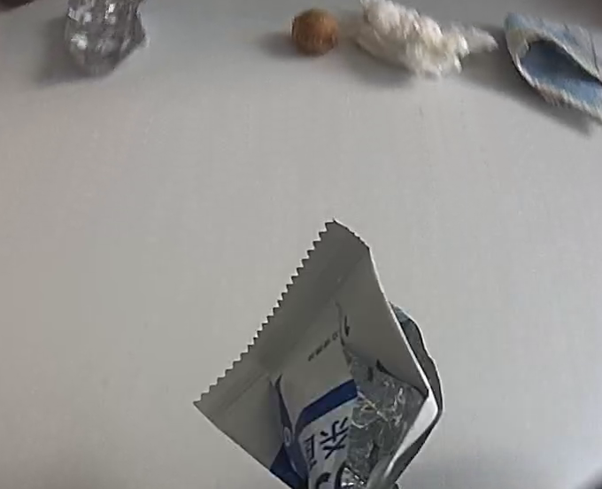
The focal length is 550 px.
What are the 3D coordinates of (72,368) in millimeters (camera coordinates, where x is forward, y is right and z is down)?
(209, -96, 47)

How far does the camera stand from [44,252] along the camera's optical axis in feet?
0.809

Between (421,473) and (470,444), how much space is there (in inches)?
0.93

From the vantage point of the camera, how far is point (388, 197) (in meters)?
0.270

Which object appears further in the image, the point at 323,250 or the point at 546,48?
the point at 546,48

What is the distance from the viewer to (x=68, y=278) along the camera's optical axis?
0.237 meters

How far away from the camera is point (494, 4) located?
0.429m

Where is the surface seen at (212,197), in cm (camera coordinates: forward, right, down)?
(26.7, -4.3, -2.4)

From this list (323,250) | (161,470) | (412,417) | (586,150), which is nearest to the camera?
(412,417)

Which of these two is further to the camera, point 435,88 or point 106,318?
point 435,88

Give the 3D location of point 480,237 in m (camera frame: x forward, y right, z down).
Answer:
(0.256, 0.086, -0.005)

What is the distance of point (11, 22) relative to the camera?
0.408 m

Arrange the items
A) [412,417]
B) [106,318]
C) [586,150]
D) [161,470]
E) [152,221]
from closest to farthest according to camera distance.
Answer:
1. [412,417]
2. [161,470]
3. [106,318]
4. [152,221]
5. [586,150]

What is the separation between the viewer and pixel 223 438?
19.2 cm

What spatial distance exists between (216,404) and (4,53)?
38.0 cm

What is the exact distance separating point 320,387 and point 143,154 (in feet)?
0.716

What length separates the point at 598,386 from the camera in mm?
208

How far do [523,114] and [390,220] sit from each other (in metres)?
0.139

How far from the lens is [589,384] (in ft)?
0.685

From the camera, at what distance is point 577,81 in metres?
0.323

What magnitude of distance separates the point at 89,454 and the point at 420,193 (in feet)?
0.642

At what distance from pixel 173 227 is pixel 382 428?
0.183 meters

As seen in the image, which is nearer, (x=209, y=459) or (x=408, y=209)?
(x=209, y=459)
